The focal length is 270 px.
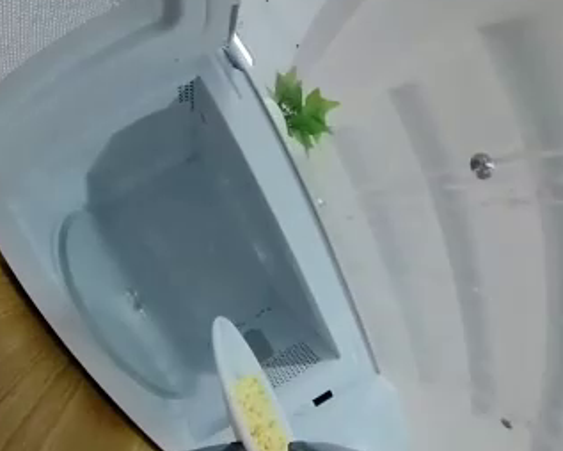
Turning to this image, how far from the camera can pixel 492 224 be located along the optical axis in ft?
8.64

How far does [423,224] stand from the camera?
11.930ft

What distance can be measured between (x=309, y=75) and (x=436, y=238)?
2658mm

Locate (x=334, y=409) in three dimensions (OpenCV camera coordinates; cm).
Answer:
(5.7, 17.9, 22.2)

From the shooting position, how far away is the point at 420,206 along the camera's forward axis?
140.94 inches

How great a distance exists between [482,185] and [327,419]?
325.3 cm

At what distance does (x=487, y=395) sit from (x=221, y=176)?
5.18 m

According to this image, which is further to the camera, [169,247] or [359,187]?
[359,187]

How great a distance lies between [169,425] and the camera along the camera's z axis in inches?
7.63

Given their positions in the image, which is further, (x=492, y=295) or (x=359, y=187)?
(x=359, y=187)

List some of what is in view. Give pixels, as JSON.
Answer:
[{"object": "plate", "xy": [254, 419]}]

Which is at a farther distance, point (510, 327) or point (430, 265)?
point (430, 265)

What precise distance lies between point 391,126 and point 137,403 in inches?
153.79

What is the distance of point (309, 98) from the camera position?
0.30 meters

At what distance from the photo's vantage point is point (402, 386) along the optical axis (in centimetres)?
487.9

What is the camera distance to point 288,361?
0.27 meters

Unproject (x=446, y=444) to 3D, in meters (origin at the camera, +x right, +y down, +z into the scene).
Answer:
(3.180, 3.698, 3.364)

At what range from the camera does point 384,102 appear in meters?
3.39
